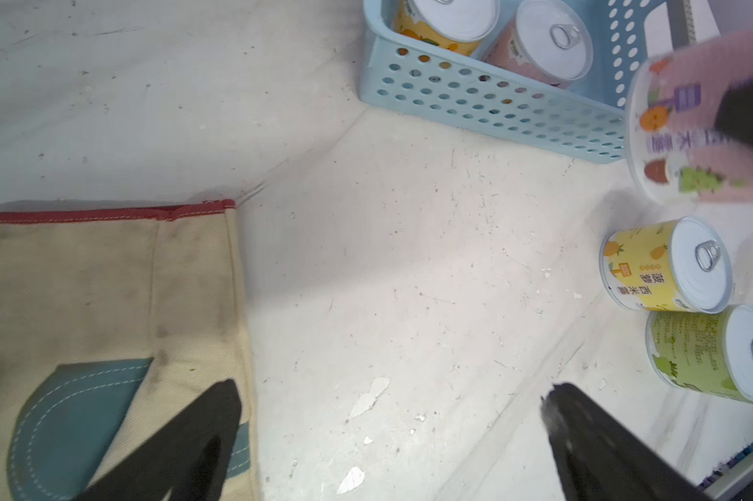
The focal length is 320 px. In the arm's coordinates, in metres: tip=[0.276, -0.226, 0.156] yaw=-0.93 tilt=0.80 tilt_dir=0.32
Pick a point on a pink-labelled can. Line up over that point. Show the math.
Pink-labelled can: at (542, 46)
Spot straight below the gripper: (335, 355)
Gap right in the image: about 0.142 m
Gap up in the image: about 0.217 m
Image right, in the arm's axes = (cos(yaw), sin(yaw)) = (cos(-0.93), sin(-0.93)) = (0.598, -0.802)
Image up, in the arm's axes = (-sin(yaw), cos(yaw)) = (0.802, 0.598)
Move = gap right * image right + gap up * image up = 0.142 * (0.598, -0.802) + 0.217 * (0.802, 0.598) = (0.259, 0.016) m
Goal = tip + move = (0.276, -0.226) + (0.259, 0.016) = (0.535, -0.210) m
Distance to move = sqrt(0.259^2 + 0.016^2) = 0.259 m
Lined up to begin with (within 0.02 m)? 0.259 >= 0.02, so no
